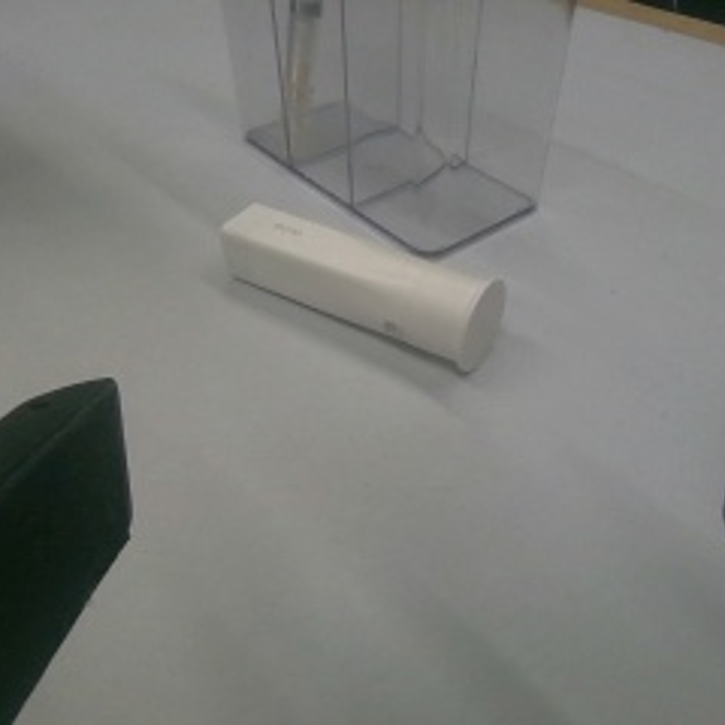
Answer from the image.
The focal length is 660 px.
the short white tube near x=385, y=291 - width ... 2.2 centimeters
est. length of the short white tube near x=385, y=291 ... 8.9 centimeters
distance camera to the short white tube near x=385, y=291 ... 18.0 centimeters
